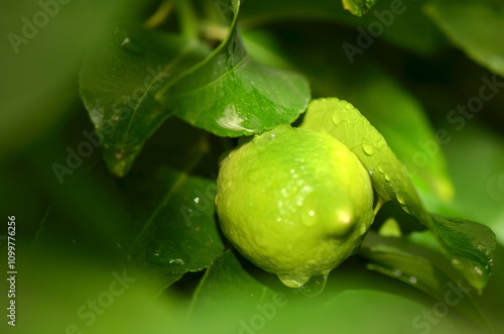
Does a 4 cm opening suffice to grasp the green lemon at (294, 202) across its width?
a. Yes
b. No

b.

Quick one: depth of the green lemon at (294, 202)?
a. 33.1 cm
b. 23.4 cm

b.

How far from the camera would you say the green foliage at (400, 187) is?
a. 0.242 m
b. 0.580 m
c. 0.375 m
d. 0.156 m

a.

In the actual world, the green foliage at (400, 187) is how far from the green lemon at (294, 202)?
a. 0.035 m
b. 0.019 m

a.

